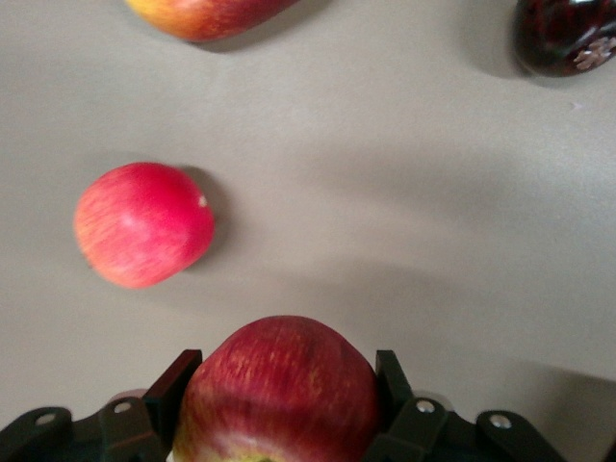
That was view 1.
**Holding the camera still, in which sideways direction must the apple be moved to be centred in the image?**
right

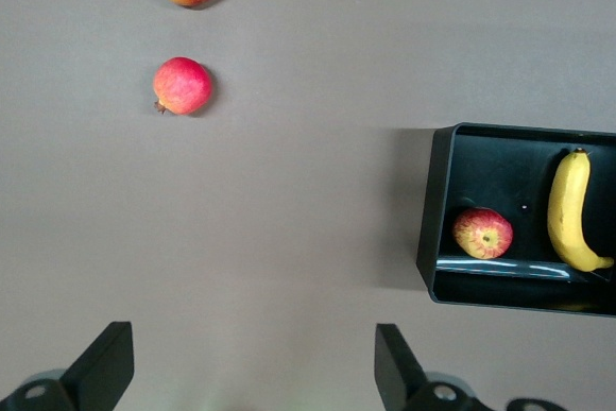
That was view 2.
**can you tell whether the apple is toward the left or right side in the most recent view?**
right

